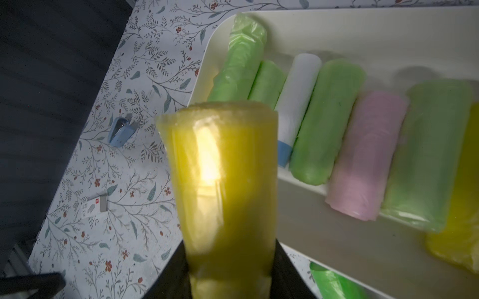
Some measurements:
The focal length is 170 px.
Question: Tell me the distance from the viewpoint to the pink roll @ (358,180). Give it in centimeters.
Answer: 18.1 centimeters

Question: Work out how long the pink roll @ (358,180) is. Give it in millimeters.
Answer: 131 millimeters

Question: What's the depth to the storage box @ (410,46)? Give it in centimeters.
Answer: 19.3 centimeters

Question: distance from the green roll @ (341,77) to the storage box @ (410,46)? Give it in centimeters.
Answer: 8.4 centimeters

